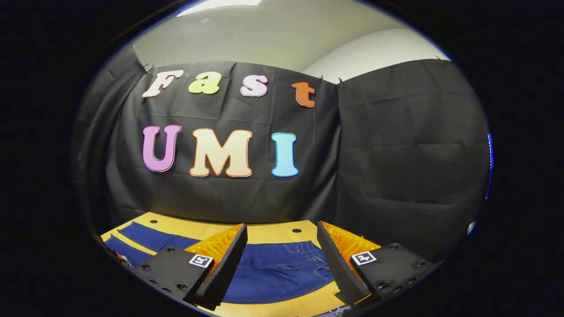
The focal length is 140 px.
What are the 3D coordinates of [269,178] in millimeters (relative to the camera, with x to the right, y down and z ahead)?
(-77, 106, 785)

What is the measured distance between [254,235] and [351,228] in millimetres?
716

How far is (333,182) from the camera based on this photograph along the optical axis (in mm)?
967

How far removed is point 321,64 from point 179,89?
1.467 metres

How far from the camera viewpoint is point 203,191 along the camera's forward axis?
0.663 metres

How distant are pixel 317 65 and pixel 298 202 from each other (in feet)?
5.483

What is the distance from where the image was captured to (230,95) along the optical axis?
2.302ft

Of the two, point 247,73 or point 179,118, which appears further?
point 247,73

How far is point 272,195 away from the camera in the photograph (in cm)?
79.3

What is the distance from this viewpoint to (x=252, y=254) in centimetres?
42.8

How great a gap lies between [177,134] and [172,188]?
0.342 m

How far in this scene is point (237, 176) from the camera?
0.727m

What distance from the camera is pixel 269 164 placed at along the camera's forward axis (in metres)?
0.787

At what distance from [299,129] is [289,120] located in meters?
0.087

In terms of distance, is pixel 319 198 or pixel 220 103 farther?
pixel 319 198

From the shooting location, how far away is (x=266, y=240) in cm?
56.5

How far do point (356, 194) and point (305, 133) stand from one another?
0.593 meters

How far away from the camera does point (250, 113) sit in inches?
29.45

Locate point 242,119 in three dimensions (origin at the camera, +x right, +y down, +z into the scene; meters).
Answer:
(-0.227, -0.272, 0.732)

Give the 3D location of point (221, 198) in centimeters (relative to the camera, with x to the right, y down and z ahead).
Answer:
(-33.3, 22.9, 69.6)
